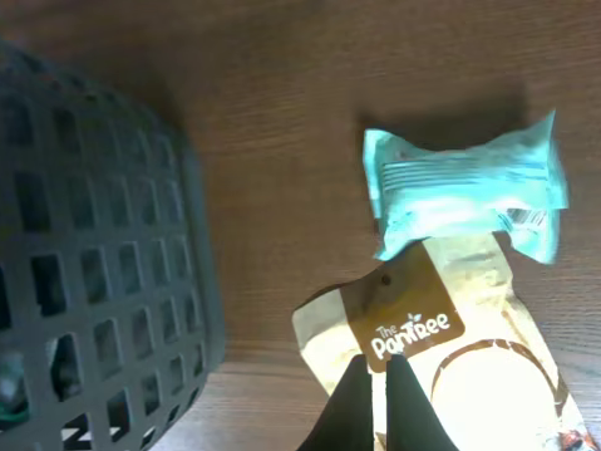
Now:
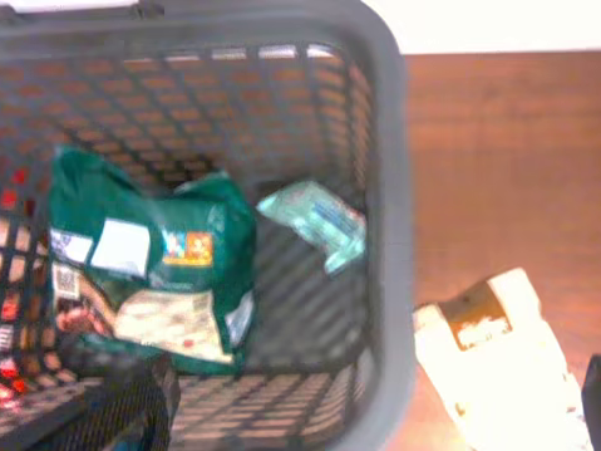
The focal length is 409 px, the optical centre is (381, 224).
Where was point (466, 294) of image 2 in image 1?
[385, 270]
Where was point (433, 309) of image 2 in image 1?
[330, 302]
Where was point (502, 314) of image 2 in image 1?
[445, 305]
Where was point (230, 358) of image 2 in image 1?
hidden
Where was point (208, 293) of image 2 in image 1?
out of view
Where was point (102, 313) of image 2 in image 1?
out of view
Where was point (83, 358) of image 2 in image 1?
out of view
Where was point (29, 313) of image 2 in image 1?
out of view
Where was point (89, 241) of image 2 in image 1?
out of view
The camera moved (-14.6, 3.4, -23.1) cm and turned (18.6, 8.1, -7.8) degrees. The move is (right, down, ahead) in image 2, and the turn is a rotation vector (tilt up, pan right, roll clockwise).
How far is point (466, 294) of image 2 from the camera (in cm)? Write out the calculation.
Same point in image 1: (385, 270)
Lens distortion: small
With the camera's turn undone = (385, 270) rotated by (-18.6, -8.1, 7.8) degrees = (307, 412)
Shift in x = 307 - 466 = -159 px
Pixels from centre = 307 - 381 = -74 px
Depth = (focal length * move right - pixels from centre * move ahead) / shift = (409 * (-14.6) - (-74) * (-23.1)) / (-159) = (-5971.4 - 1709.4) / (-159) = -7680.8 / (-159) = 48.3 cm
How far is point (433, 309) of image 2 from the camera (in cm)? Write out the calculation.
Same point in image 1: (330, 302)
Lens distortion: small
With the camera's turn undone = (330, 302) rotated by (-18.6, -8.1, 7.8) degrees = (237, 446)
Shift in x = 237 - 433 = -196 px
Pixels from centre = 237 - 381 = -144 px
Depth = (focal length * move right - pixels from centre * move ahead) / shift = (409 * (-14.6) - (-144) * (-23.1)) / (-196) = (-5971.4 - 3326.4) / (-196) = -9297.8 / (-196) = 47.4 cm
